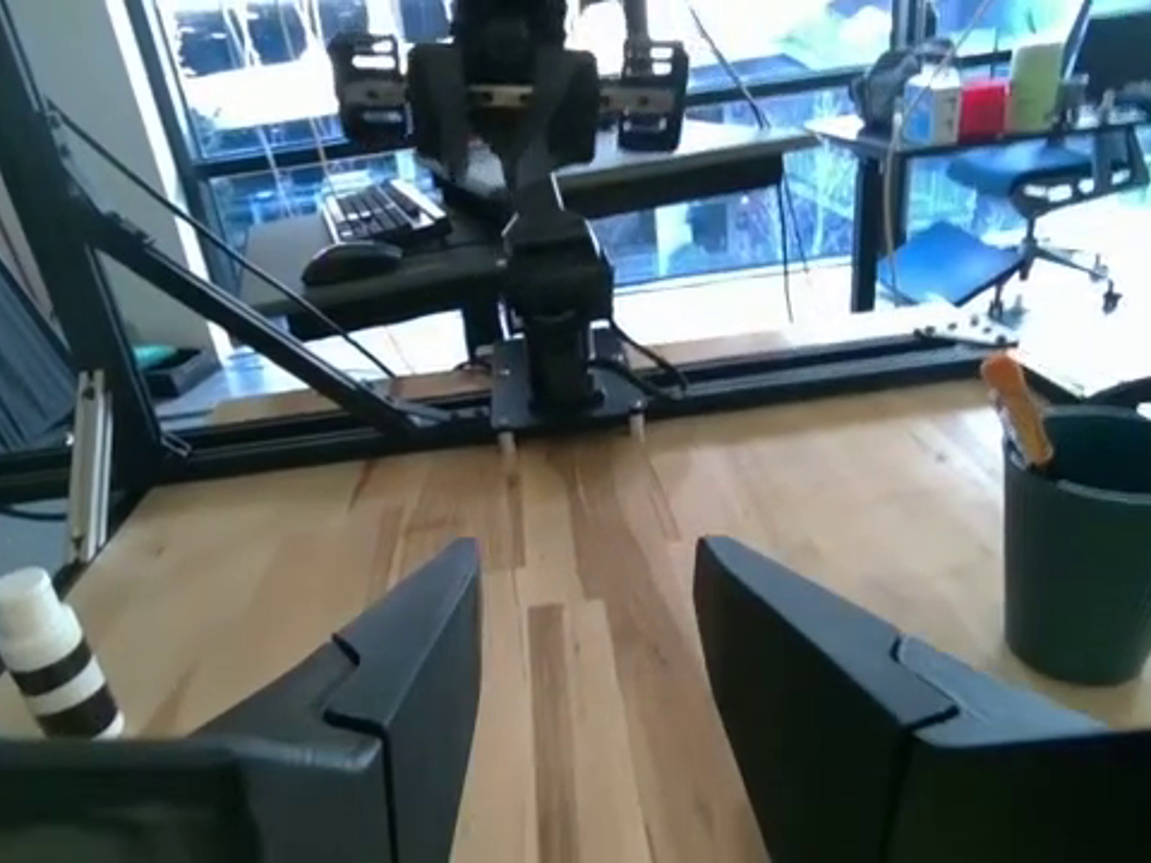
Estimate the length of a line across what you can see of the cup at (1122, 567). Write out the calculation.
Actual span ≈ 12.0 cm
Edges: (1122, 411), (1122, 682)
Apparent span = 682 − 411 = 271 px
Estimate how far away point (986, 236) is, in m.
3.326
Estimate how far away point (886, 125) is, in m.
2.256
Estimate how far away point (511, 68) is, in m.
0.397
